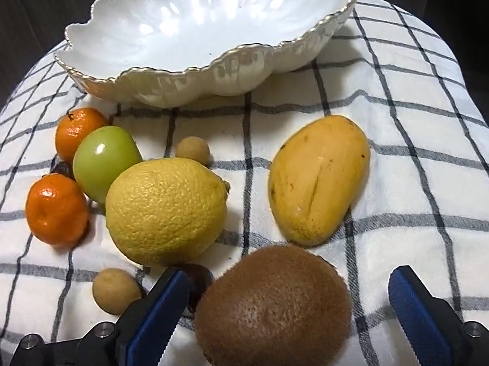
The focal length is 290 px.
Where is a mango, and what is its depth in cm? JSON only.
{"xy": [319, 172], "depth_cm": 14.6}
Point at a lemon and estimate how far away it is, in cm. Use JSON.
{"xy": [166, 206], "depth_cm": 12.2}
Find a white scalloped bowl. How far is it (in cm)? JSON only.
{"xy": [187, 35], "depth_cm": 28.0}
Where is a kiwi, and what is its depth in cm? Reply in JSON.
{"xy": [272, 323], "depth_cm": 9.1}
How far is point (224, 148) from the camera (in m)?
0.197
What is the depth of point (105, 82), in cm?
15.7
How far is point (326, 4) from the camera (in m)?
0.244
